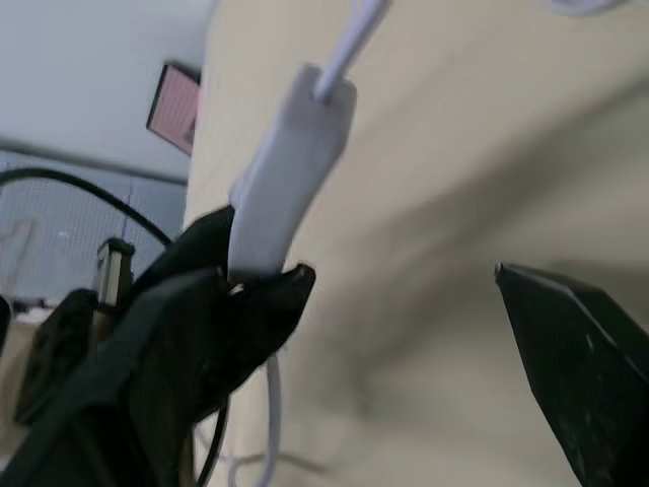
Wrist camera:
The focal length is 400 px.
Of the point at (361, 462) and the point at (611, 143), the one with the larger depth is the point at (361, 462).
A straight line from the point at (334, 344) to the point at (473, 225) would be 99 mm long.
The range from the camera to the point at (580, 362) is 68 mm.
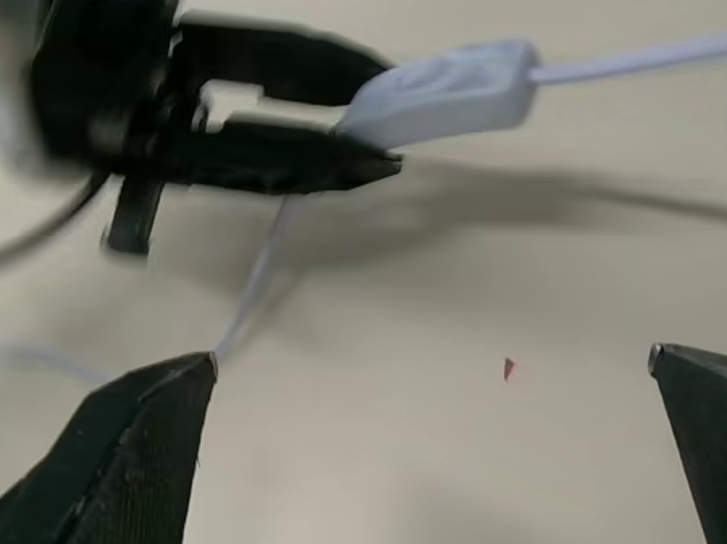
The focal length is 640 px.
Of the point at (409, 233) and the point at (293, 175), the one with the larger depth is the point at (409, 233).
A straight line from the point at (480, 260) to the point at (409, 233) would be 31 mm long.
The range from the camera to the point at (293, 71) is 215 mm.
